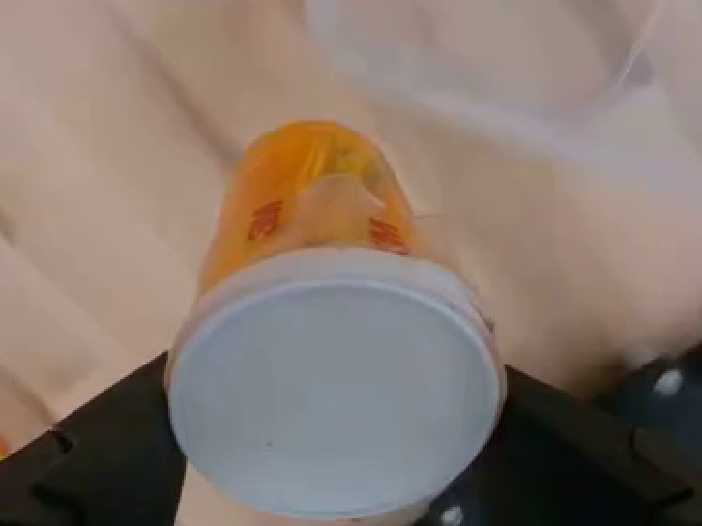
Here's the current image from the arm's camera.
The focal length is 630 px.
Going straight from the white cap near <331, 397> to the spot at pixel <610, 169> covers 21.1 cm.
The camera is separated from the white cap near <331, 397> by 9.0 cm.
Between the spot at pixel <349, 298> and the spot at pixel <211, 194>, the greater distance from the camera belongs to the spot at pixel <211, 194>.
The camera sees the spot at pixel <395, 2> at a depth of 23.1 cm.
